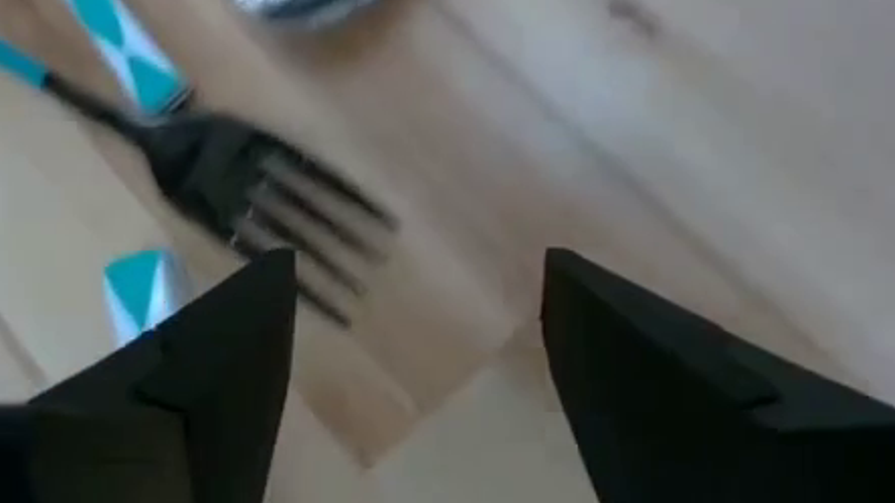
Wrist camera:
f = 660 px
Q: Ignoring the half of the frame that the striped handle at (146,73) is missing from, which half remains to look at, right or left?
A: Left.
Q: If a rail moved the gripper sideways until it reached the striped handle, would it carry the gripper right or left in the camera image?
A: Left.
